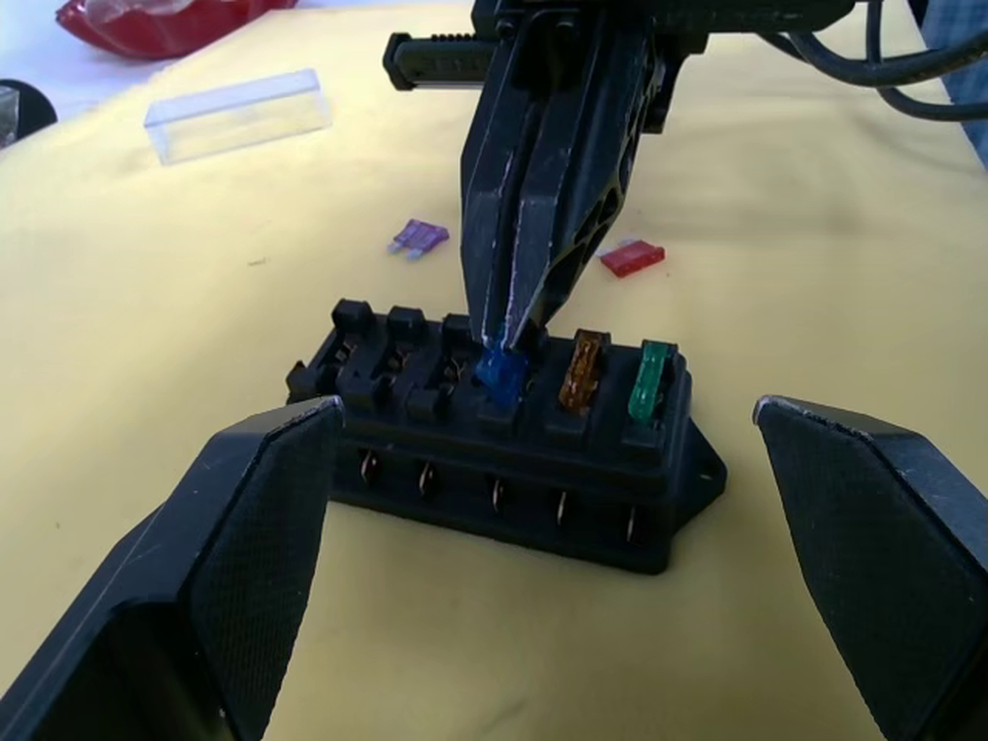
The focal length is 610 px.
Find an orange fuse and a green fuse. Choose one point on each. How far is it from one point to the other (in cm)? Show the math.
Orange fuse: pixel (582, 369), depth ≈ 13.0 cm
Green fuse: pixel (652, 378), depth ≈ 12.6 cm
Difference in the image plane ≈ 1.4 cm
Depth difference = 13.0 − 12.6 = 0.4 cm
Distance = √(difference in the image plane² + depth difference²) = √(1.4² + 0.4²) = 1.5 cm
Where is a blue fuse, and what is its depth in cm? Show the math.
Pixel: (497, 375)
Opposite edges: (490, 399), (511, 351)
Size in pixels = √((511 − 490)² + (399 − 351)²) = 52 px
Real size ≈ 1.2 cm
Depth = focal length × real size / size in pixels = 610 × 1.2 / 52 = 14.1 cm
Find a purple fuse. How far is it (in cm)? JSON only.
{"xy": [419, 235], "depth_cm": 25.0}
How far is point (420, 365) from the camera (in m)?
0.147
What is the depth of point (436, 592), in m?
0.142
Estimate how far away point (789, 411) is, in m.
0.095
